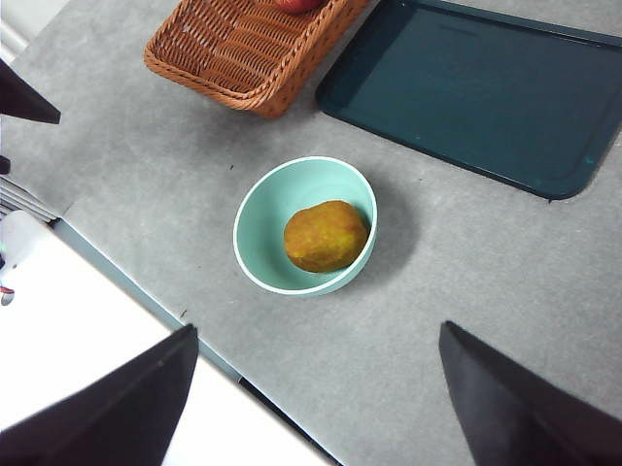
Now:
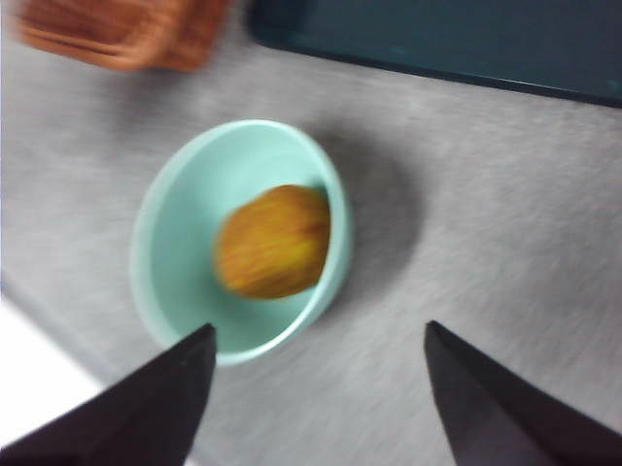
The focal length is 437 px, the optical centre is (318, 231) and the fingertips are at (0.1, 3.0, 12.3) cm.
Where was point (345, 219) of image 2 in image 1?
[376, 226]
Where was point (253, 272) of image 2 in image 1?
[313, 247]
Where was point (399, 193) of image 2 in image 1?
[405, 222]
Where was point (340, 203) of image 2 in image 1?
[375, 217]
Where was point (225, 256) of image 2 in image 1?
[294, 235]
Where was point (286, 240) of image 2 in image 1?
[338, 231]
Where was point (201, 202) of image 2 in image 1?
[274, 202]
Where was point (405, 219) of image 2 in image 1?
[407, 239]
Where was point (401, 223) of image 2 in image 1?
[404, 240]
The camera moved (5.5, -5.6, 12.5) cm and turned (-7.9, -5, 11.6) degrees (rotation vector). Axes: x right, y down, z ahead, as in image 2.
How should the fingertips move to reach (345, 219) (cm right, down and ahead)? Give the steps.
In image 1: (376, 226)
Lens distortion: small
With the camera's turn undone = (376, 226) rotated by (7.9, 5, -11.6) degrees = (408, 149)
Shift in y = 149 - 219 = -70 px
Pixels from centre = 149 - 231 = -82 px
Depth = (focal length * move down - pixels from centre * move ahead) / shift = (437 * (-5.6) - (-82) * 12.5) / (-70) = (-2447.2 - (-1025)) / (-70) = -1422.2 / (-70) = 20.3 cm
Right of the camera = (x - centre x) * depth / focal length = (345 - 318) * 20.3 / 437 = 1.3 cm
Down from the camera = (y - centre y) * depth / focal length = (219 - 231) * 20.3 / 437 = -0.6 cm
Offset = (right, down, depth) - fingertips = (1.3, -0.6, 20.3) - (0.1, 3.0, 12.3) = (1.2, -3.6, 8.0) cm
Between the fingers? no
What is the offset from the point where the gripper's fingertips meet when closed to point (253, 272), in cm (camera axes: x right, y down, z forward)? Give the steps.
In image 1: (313, 247)
Lens distortion: small
With the camera's turn undone = (313, 247) rotated by (7.9, 5, -11.6) degrees = (348, 184)
Shift in x = 348 - 253 = 95 px
Pixels from centre = 348 - 318 = 30 px
Depth = (focal length * move right - pixels from centre * move ahead) / shift = (437 * 5.5 - 30 * 12.5) / 95 = (2403.5 - 375) / 95 = 2028.5 / 95 = 21.4 cm
Right of the camera = (x - centre x) * depth / focal length = (253 - 318) * 21.4 / 437 = -3.2 cm
Down from the camera = (y - centre y) * depth / focal length = (272 - 231) * 21.4 / 437 = 2.0 cm
Offset = (right, down, depth) - fingertips = (-3.2, 2.0, 21.4) - (0.1, 3.0, 12.3) = (-3.3, -1.0, 9.1) cm
Between the fingers? no
